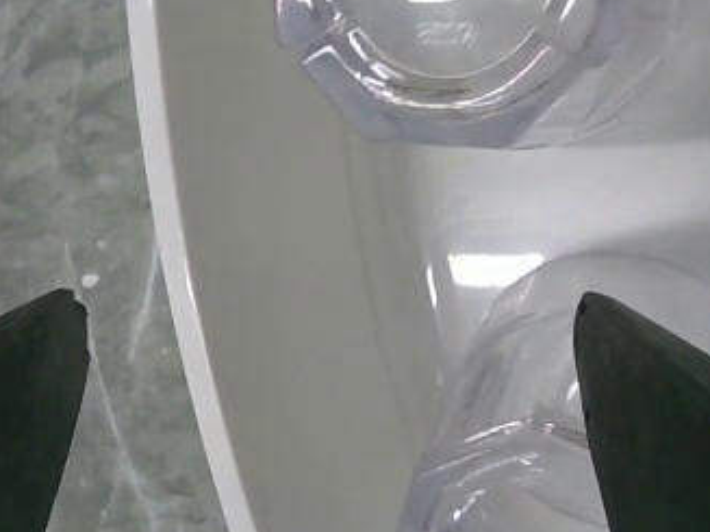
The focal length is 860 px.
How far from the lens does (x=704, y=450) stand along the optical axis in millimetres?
93

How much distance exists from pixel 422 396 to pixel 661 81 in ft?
0.37

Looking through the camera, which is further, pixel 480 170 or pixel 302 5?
pixel 480 170

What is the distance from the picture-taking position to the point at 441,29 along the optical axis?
0.473 feet

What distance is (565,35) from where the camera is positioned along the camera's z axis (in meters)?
0.14

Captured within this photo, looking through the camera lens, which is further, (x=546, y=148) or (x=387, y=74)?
(x=546, y=148)

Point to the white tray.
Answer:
(326,307)

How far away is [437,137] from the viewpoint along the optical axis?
14.7cm

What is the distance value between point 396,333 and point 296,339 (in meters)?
0.04

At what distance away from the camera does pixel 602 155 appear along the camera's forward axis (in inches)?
8.74

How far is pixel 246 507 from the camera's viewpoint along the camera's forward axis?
0.20 metres

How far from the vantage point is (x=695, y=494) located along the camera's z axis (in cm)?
9.6

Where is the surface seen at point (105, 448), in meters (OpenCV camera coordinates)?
(-0.095, 0.069, 0.329)

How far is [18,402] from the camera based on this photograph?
0.12 metres

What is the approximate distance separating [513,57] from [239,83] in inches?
3.18

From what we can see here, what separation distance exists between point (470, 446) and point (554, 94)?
0.221 feet

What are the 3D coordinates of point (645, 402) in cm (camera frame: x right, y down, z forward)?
(3.8, 1.8, 11.3)
